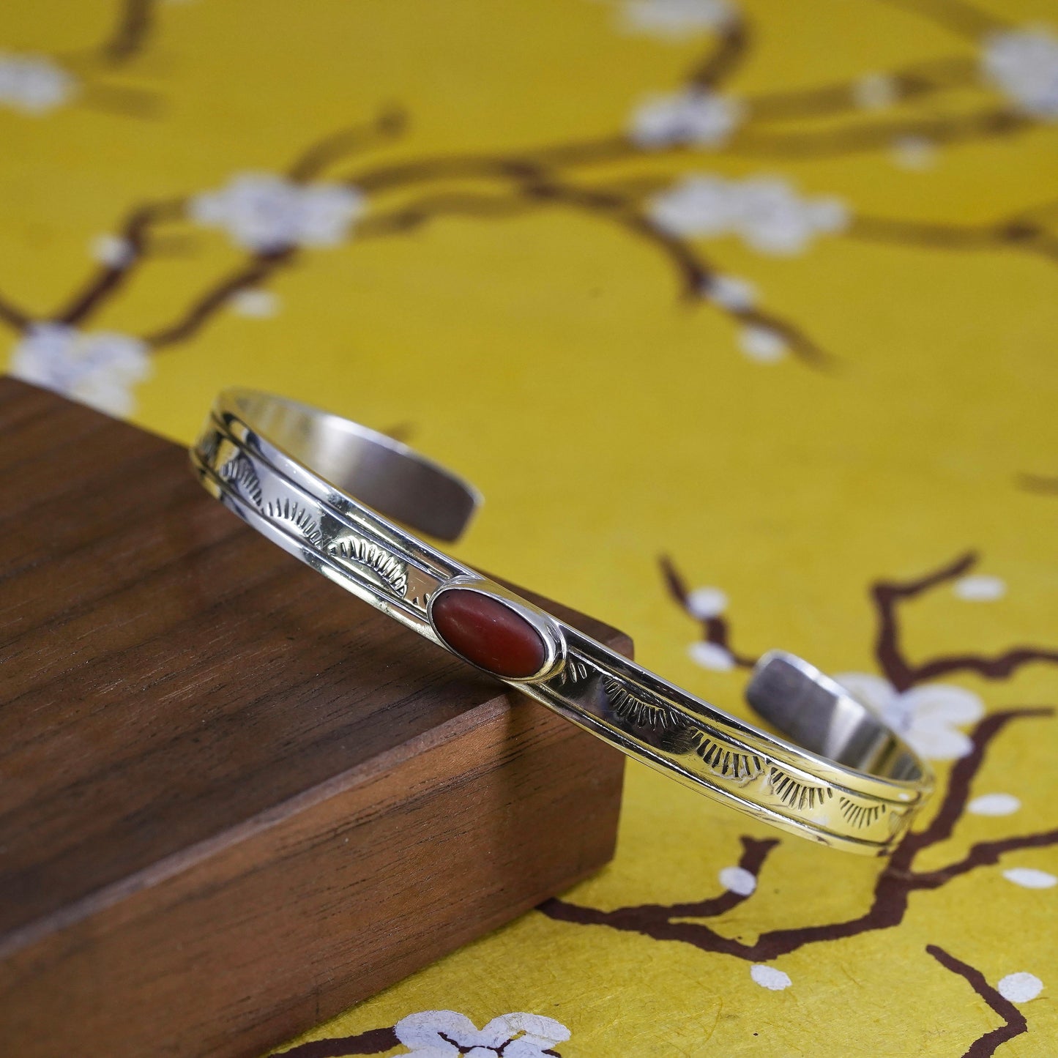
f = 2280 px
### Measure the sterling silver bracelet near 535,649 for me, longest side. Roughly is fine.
My estimate is 6 cm.

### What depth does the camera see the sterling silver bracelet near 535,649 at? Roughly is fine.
It's roughly 17 cm from the lens.

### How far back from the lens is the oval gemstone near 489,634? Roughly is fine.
I'd say 17 cm.

